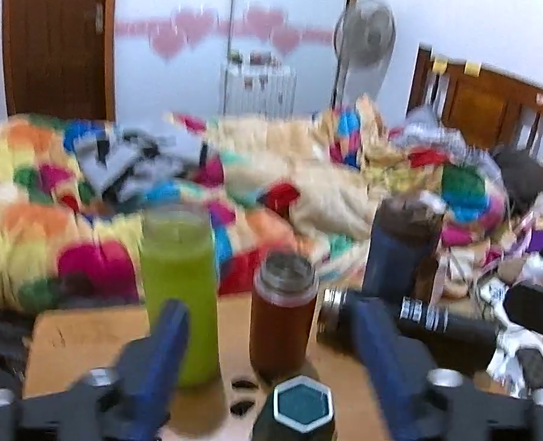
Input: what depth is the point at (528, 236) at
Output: Approx. 0.88 m.
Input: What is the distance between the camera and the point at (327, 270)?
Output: Approx. 0.70 m.
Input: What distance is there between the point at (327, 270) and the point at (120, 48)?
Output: Approx. 1.90 m.
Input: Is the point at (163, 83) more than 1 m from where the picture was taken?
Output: Yes.
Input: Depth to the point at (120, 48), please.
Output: Approx. 1.87 m.
